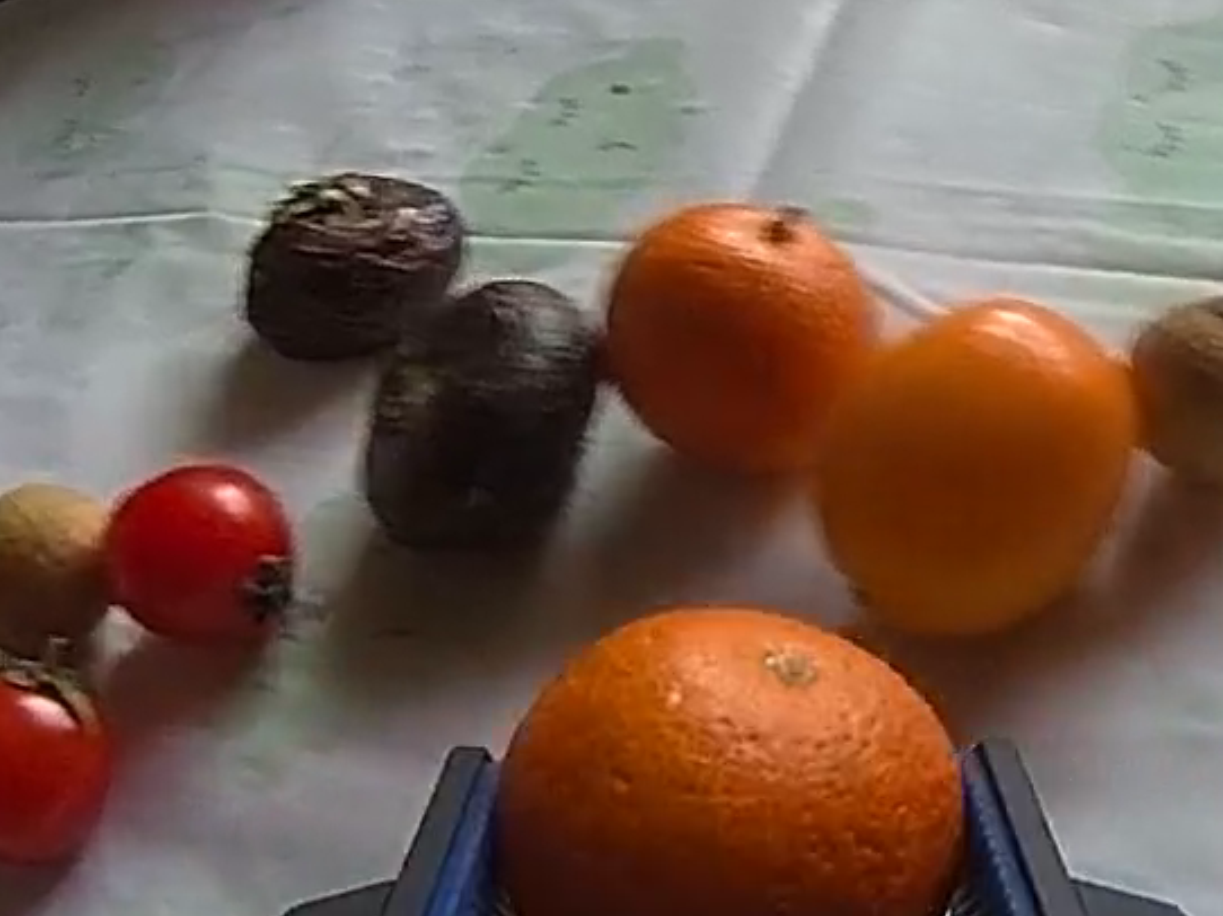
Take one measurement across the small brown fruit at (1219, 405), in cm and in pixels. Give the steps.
Actual size ≈ 2.5 cm
Edges: (1219, 296), (1219, 486)
Size in the image = 486 - 296 = 190 px
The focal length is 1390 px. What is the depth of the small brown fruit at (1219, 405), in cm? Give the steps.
Distance from the camera = focal length * actual size / size in the image = 1390 * 2.5 / 190 = 18.3 cm
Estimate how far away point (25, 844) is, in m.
0.167
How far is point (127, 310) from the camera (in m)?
0.265
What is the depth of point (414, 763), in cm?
17.8
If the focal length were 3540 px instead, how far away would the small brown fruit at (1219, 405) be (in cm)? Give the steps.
Distance from the camera = focal length * actual size / size in the image = 3540 * 2.5 / 190 = 46.6 cm
